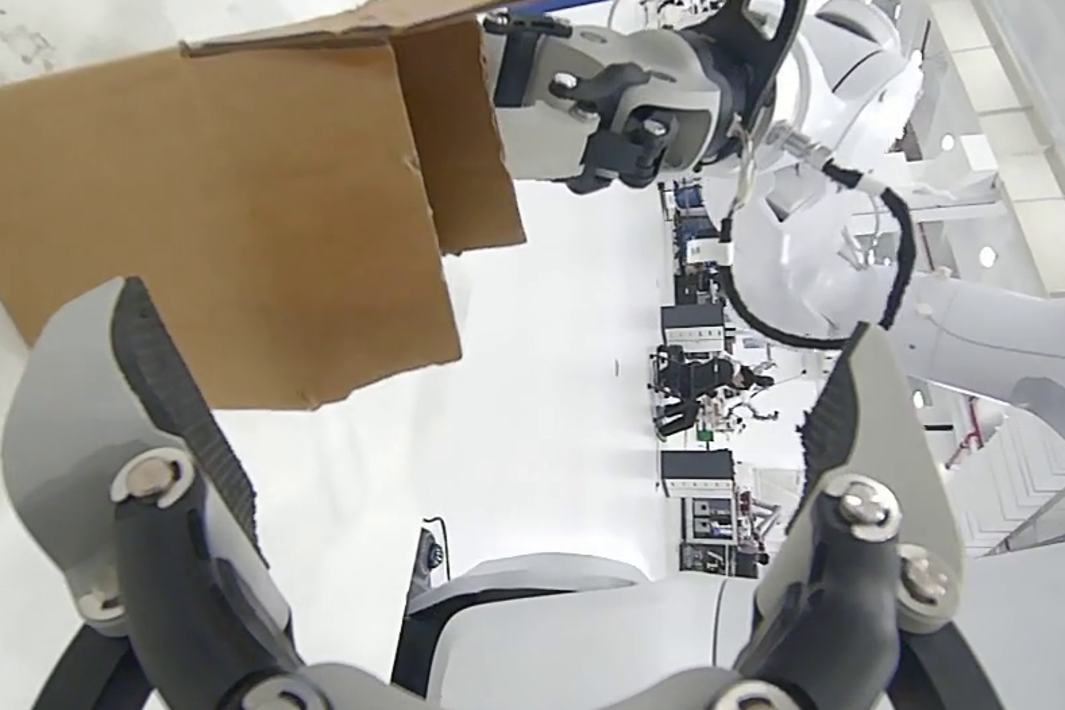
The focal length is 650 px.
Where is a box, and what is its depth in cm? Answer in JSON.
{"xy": [289, 185], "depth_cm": 14.5}
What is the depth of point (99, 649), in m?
0.076
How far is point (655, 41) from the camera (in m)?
0.257
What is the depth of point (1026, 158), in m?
5.757
